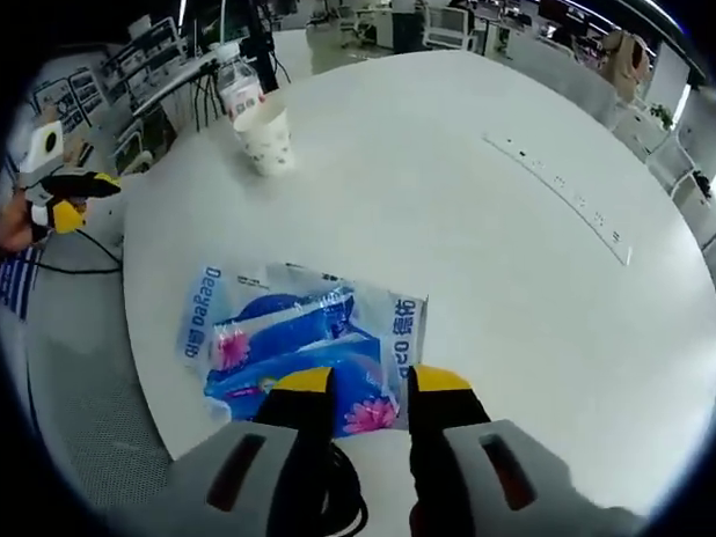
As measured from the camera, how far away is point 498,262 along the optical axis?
0.208 m

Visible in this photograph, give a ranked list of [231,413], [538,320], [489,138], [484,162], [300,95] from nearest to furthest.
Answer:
[231,413], [538,320], [484,162], [489,138], [300,95]

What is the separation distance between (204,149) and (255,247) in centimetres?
29.0

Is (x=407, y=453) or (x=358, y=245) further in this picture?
(x=358, y=245)

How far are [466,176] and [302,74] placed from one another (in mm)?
1884

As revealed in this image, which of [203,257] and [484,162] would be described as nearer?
[203,257]

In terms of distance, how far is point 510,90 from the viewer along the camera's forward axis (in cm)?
40.3

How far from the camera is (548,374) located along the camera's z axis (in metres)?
0.155

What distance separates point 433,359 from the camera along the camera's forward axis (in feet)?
0.582

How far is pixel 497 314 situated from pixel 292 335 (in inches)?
6.70

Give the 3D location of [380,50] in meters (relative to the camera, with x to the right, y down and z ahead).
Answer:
(0.331, -3.469, 2.737)

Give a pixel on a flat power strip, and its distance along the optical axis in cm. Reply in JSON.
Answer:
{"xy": [568, 193], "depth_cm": 24.2}

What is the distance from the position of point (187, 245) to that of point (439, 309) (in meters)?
0.292

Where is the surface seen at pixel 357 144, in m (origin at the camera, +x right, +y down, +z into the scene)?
(-0.002, -0.168, 0.302)

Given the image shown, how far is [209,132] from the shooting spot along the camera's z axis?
385 mm

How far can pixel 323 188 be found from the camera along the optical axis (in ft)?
0.876

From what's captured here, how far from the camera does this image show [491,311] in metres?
0.188

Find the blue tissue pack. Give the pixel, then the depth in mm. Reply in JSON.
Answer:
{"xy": [290, 346], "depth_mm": 162}

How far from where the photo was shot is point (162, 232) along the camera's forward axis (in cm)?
26.8
